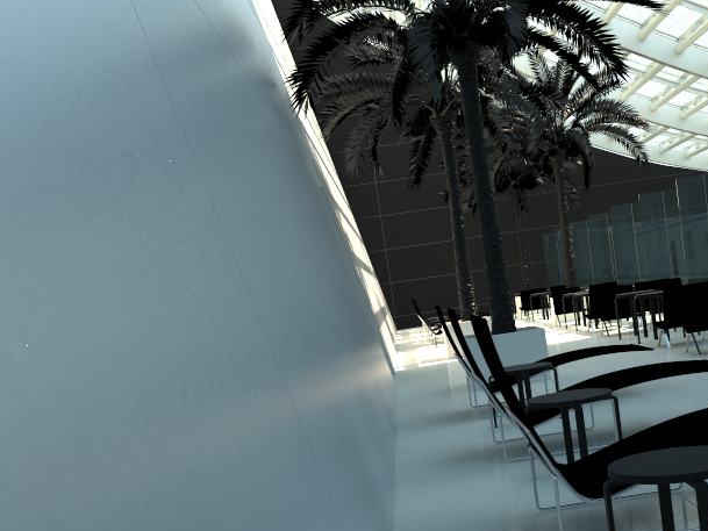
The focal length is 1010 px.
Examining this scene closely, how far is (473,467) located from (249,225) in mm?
3288

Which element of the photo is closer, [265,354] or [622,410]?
[265,354]

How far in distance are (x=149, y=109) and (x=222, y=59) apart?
3609 mm

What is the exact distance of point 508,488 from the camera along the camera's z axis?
6258 mm

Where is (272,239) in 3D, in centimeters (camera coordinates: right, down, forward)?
(-42, -12, 543)

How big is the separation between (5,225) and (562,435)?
6956 mm

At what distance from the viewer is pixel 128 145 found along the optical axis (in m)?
2.74

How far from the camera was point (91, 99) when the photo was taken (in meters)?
2.53

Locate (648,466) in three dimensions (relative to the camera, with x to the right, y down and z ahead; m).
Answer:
(1.15, 0.78, 3.83)

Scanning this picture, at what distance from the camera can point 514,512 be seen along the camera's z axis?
5.57 meters

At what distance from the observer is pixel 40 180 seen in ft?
6.10

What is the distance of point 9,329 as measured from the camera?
1.43 m

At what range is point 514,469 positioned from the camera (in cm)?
685

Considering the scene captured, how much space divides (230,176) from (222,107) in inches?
38.3

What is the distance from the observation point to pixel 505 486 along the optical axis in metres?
6.35

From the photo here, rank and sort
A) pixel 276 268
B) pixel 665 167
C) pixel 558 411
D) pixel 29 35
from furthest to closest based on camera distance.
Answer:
pixel 665 167, pixel 558 411, pixel 276 268, pixel 29 35

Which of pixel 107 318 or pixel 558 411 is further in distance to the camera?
pixel 558 411

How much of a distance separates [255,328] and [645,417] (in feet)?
18.1

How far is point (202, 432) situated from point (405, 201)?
1409 inches

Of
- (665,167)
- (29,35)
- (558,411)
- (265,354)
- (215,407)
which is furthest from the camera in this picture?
(665,167)

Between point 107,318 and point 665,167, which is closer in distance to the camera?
point 107,318

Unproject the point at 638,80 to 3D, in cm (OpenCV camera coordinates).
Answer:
(795, -511, 2872)

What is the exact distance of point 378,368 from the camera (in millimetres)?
11507
